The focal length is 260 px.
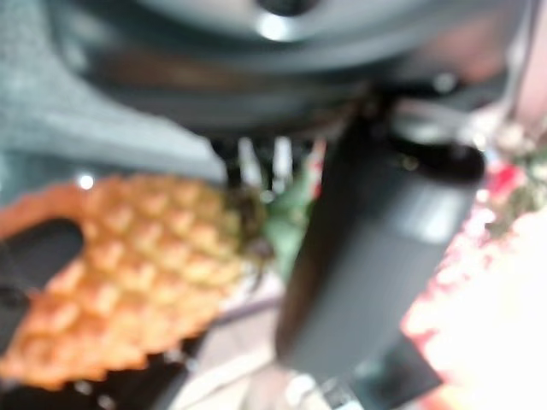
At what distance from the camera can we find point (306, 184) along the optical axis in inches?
7.24

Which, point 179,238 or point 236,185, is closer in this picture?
point 179,238

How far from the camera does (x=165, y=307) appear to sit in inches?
5.01

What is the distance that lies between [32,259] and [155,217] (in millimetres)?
47

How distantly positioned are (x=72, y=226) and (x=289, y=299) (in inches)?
3.72

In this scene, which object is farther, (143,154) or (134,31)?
(143,154)

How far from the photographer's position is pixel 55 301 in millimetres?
108

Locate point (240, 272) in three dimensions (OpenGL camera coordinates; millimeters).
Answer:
(-27, -34, -156)

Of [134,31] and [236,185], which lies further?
[236,185]

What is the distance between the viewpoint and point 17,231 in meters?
0.094

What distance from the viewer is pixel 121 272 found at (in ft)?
0.381

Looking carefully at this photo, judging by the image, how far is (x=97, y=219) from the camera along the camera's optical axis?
121mm

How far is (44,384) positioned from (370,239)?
182 mm

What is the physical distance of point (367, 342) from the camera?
0.240ft

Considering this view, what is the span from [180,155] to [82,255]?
560mm

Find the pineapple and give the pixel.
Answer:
[129,283]

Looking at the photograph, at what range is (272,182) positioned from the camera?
180 millimetres

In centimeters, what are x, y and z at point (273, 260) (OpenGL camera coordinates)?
(-0.8, -3.0, -17.2)
